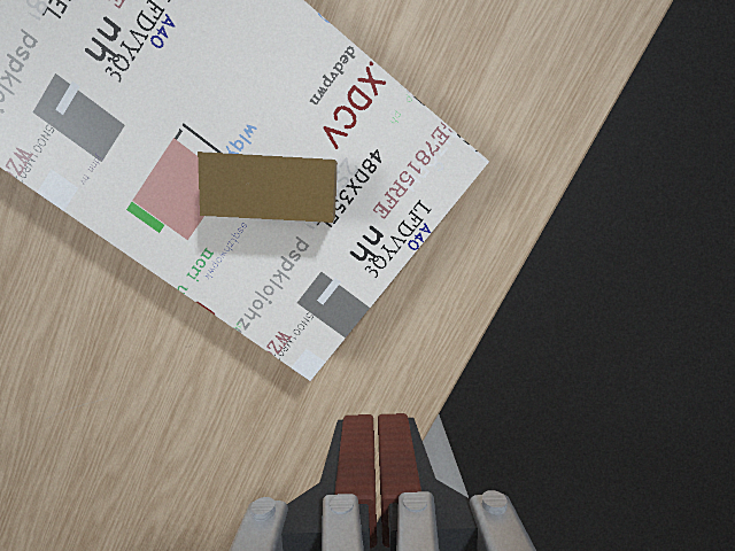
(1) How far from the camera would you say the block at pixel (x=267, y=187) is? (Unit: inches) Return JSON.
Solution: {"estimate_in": 7.1}
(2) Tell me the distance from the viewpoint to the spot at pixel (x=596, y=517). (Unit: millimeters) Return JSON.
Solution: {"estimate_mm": 1227}
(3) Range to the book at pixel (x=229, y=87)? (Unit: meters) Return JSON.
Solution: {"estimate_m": 0.194}
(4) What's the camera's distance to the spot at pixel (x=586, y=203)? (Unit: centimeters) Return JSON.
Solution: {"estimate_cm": 101.7}
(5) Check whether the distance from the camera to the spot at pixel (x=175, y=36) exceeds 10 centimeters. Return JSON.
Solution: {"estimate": true}
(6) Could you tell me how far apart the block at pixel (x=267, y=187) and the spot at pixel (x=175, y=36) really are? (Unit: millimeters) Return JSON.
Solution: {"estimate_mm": 85}
